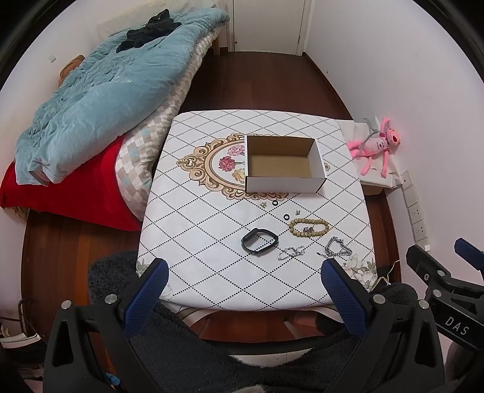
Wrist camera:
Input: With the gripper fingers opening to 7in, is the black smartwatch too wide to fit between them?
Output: no
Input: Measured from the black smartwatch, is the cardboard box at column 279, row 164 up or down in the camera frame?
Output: up
